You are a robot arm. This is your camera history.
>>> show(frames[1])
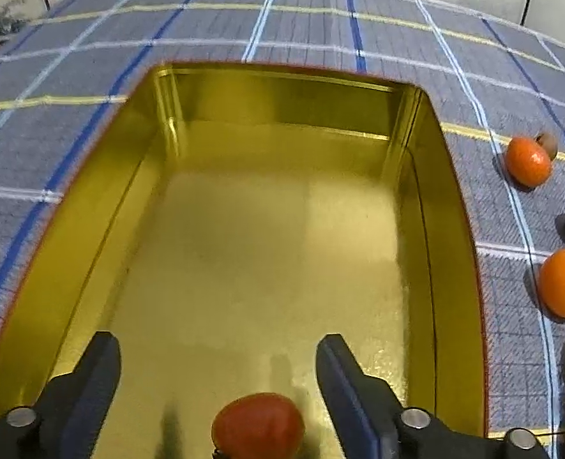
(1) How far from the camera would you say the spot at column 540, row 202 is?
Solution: 24.1 cm or so.
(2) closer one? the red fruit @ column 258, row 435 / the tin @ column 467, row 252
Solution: The red fruit, it seems.
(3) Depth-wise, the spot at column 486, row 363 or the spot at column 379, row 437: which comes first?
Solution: The nearer one is the spot at column 379, row 437.
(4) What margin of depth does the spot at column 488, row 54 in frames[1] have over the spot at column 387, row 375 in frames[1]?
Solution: The spot at column 488, row 54 in frames[1] is 22.2 cm farther back.
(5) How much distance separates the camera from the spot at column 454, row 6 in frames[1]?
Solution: 49.0 cm, roughly.
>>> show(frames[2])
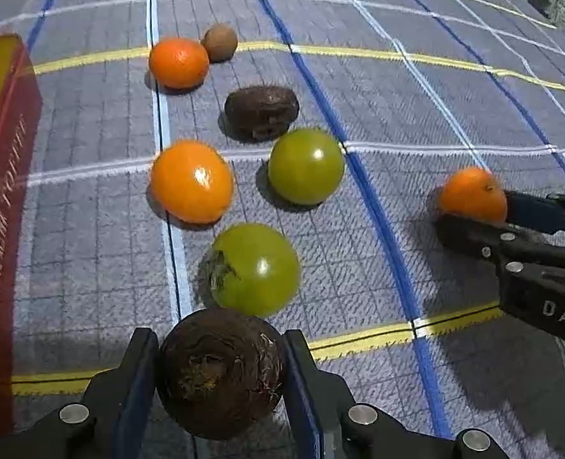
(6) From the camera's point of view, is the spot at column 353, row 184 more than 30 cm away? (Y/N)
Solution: N.
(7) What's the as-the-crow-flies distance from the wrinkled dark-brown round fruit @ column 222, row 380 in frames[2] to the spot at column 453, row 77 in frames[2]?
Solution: My estimate is 32.2 cm.
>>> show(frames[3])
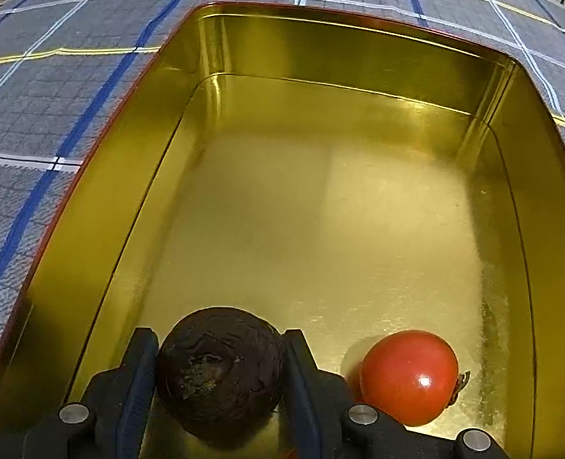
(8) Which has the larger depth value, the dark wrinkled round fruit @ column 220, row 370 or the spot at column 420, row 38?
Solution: The spot at column 420, row 38 is further.
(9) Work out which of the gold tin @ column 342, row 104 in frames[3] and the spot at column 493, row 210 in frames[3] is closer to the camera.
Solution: Closer: the spot at column 493, row 210 in frames[3]
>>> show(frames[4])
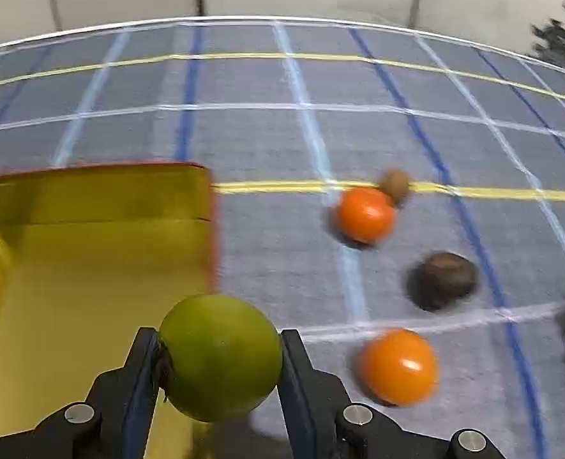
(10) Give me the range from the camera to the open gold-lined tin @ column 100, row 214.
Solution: Around 23.0 cm.
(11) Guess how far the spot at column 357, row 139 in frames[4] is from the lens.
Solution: Roughly 32.0 cm.
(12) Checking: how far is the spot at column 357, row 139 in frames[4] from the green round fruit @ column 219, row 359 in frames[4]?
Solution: My estimate is 26.1 cm.
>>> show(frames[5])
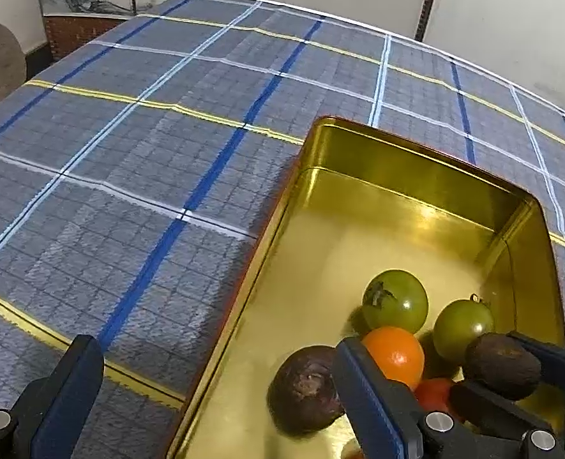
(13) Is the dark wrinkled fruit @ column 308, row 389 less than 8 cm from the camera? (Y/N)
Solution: N.
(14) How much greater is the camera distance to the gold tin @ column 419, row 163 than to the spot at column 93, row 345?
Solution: I'd say 16.1 cm.
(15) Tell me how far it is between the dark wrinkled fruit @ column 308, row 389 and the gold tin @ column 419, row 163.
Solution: 17.1 cm or so.
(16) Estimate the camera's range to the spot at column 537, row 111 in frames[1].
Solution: About 31.8 cm.
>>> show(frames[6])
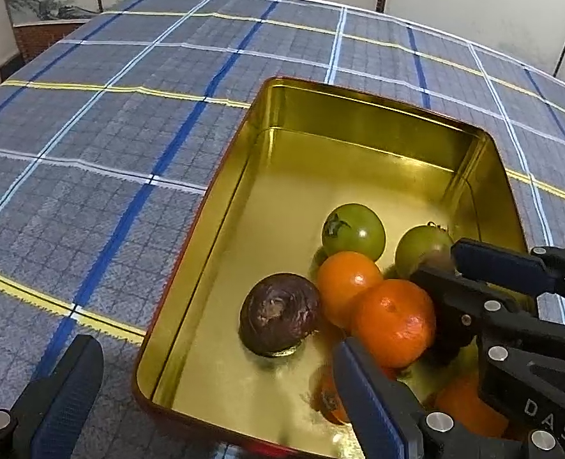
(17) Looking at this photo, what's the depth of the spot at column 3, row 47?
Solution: Roughly 123.5 cm.
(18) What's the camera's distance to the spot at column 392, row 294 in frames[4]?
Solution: It's 22.6 cm away.
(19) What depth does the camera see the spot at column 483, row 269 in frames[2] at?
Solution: The spot at column 483, row 269 in frames[2] sits about 19.7 cm away.
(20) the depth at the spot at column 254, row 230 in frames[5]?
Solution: About 24.5 cm from the camera.
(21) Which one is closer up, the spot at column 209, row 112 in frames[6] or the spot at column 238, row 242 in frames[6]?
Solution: The nearer one is the spot at column 238, row 242 in frames[6].
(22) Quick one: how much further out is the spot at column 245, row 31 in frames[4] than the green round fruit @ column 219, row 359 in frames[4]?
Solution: by 36.4 cm
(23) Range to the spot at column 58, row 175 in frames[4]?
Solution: The spot at column 58, row 175 in frames[4] sits about 20.0 cm away.
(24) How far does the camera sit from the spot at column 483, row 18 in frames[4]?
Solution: 76.7 cm from the camera.
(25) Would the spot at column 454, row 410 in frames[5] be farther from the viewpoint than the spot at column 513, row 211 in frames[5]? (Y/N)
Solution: N.
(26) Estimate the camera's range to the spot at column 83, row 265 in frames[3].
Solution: It's roughly 11.7 cm from the lens.
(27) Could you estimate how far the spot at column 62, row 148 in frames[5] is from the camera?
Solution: The camera is 27.1 cm from the spot at column 62, row 148 in frames[5].
